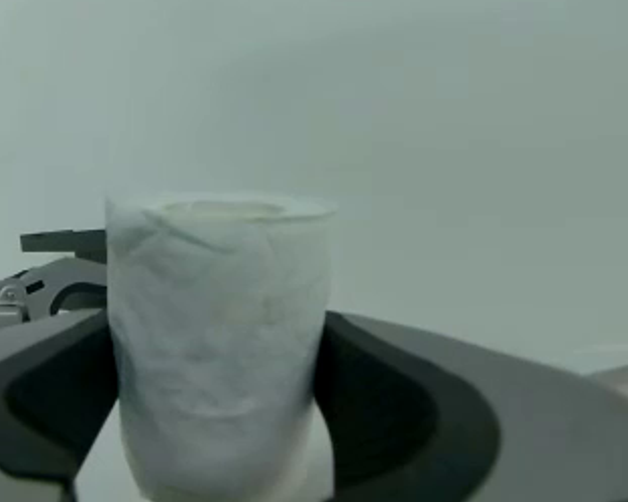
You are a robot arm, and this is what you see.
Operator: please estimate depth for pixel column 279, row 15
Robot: approx. 11 in
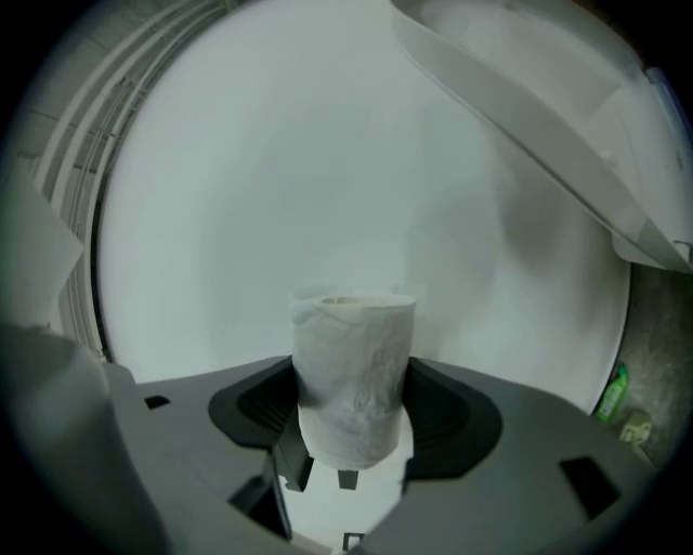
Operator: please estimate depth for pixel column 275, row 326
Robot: approx. 7 in
